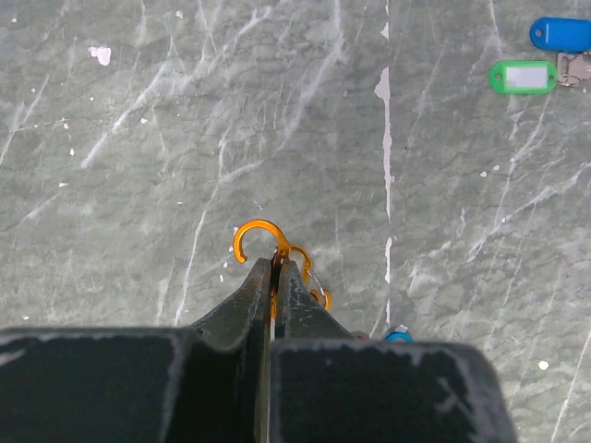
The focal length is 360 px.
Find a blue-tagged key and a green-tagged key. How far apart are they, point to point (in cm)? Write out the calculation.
Blue-tagged key: pixel (560, 34), depth ≈ 24.7 cm
Green-tagged key: pixel (528, 77), depth ≈ 24.8 cm
Gap in the image plane ≈ 3.7 cm
Depth gap = 24.8 - 24.7 = 0.1 cm
Straight-line distance = √(gap in the image plane² + depth gap²) = √(3.7² + 0.1²) = 3.7 cm
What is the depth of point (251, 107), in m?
0.23
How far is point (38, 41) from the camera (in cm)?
21.4
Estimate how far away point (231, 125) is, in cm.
22.9
